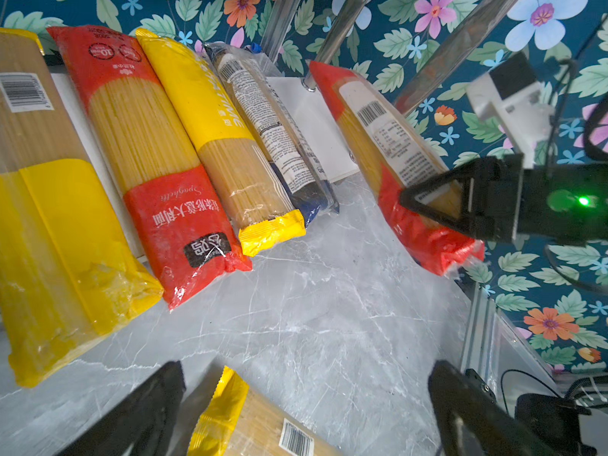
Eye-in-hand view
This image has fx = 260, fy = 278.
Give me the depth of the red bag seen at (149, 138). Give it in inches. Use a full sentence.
In camera coordinates, the red bag seen at (149, 138) has a depth of 9.5 in.
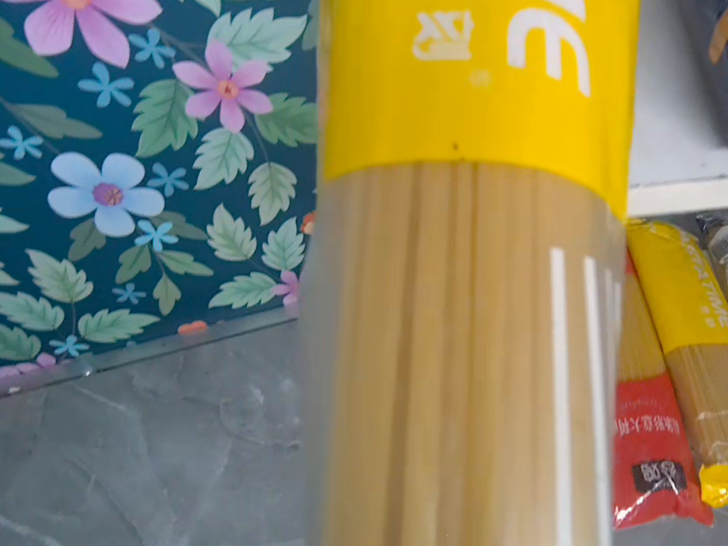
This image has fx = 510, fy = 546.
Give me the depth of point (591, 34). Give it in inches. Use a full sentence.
In camera coordinates, point (591, 34) has a depth of 3.0 in.
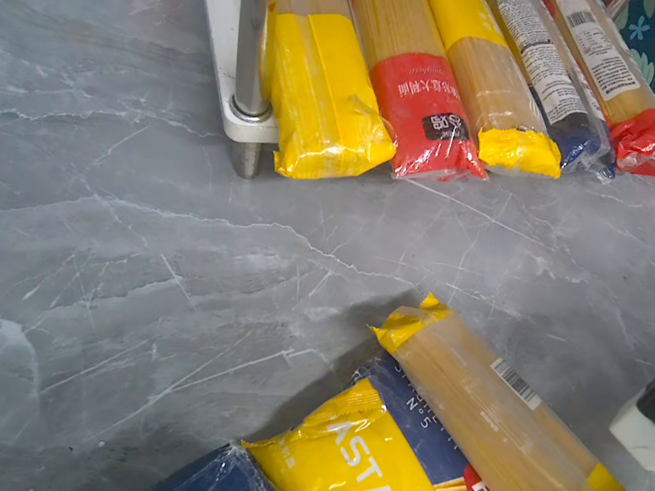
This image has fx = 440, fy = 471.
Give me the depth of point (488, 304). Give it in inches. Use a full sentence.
In camera coordinates, point (488, 304) has a depth of 15.4 in.
